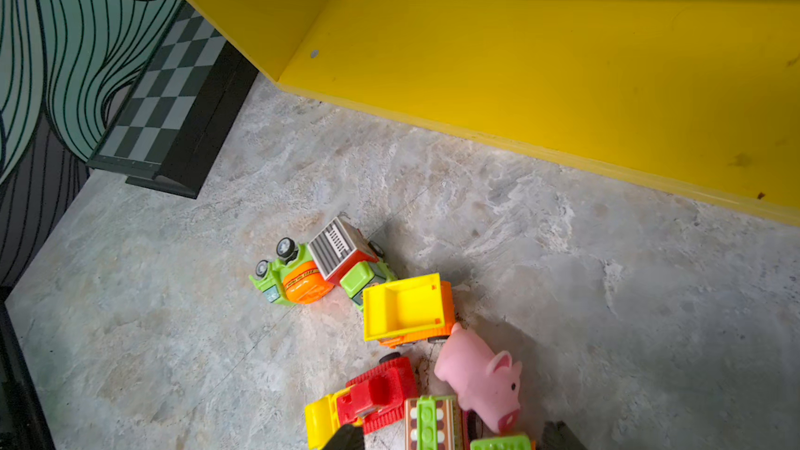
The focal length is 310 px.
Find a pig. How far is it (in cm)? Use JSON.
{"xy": [480, 373], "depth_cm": 13.9}
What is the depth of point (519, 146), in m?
0.184
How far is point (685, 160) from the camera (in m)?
0.147
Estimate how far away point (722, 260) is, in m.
0.140
